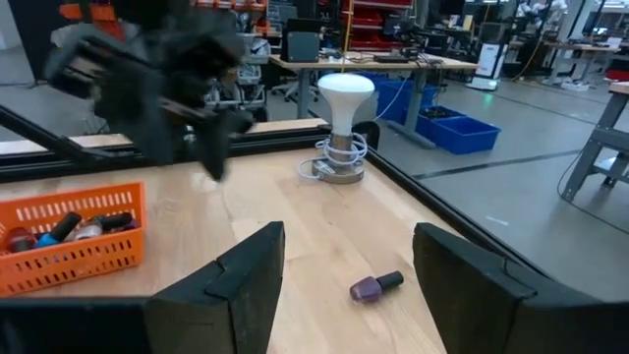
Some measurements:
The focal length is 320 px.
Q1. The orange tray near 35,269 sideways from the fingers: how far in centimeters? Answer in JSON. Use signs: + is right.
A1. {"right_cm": -28.2}

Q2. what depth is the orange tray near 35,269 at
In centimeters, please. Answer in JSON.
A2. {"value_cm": 30.4}

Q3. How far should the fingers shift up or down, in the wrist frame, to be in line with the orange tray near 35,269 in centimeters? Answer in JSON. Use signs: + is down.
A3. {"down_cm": 13.5}

